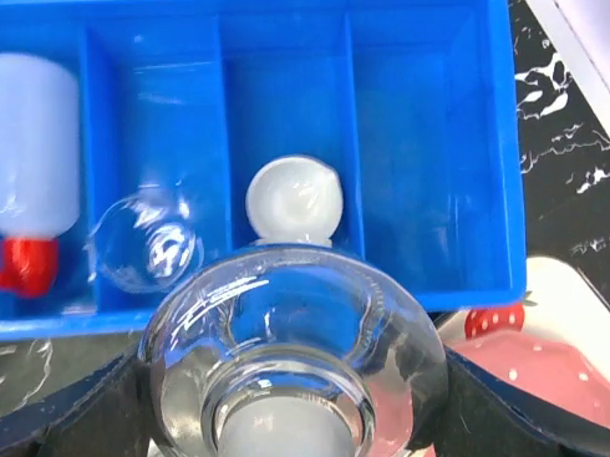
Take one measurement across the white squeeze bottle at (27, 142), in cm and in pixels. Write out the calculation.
Physical size: about 14.5 cm
Edges: (0, 287), (44, 59)
Apparent size = sqrt((44 - 0)^2 + (287 - 59)^2) = 232 px
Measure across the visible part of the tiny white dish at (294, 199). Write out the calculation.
Physical size: about 6.7 cm
Edges: (247, 197), (342, 202)
Apparent size = sqrt((342 - 247)^2 + (202 - 197)^2) = 95 px
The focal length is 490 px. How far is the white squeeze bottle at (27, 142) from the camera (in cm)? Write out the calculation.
Distance = focal length * physical size / apparent size = 490 * 14.5 / 232 = 30.6 cm
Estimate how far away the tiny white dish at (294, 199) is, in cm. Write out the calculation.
Distance = focal length * physical size / apparent size = 490 * 6.7 / 95 = 34.6 cm
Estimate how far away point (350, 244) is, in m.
0.34
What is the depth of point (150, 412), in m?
0.12
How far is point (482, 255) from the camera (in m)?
0.32
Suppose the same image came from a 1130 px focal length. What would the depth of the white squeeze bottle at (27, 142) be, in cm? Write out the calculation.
Distance = focal length * physical size / apparent size = 1130 * 14.5 / 232 = 70.6 cm
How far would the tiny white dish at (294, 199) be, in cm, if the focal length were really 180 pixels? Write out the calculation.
Distance = focal length * physical size / apparent size = 180 * 6.7 / 95 = 12.7 cm
